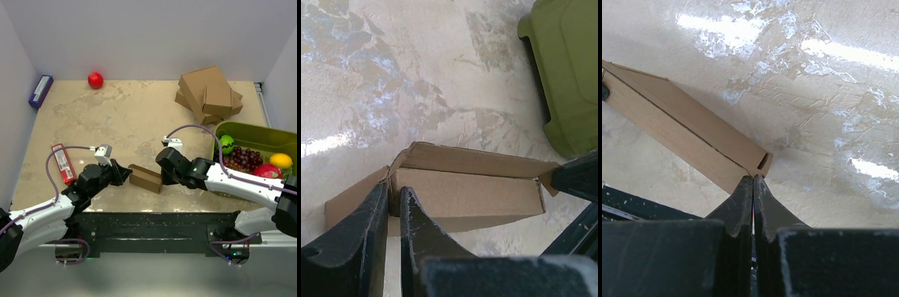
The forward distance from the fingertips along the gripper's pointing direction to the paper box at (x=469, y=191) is 15 millimetres.
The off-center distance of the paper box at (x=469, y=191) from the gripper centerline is 42 millimetres right.
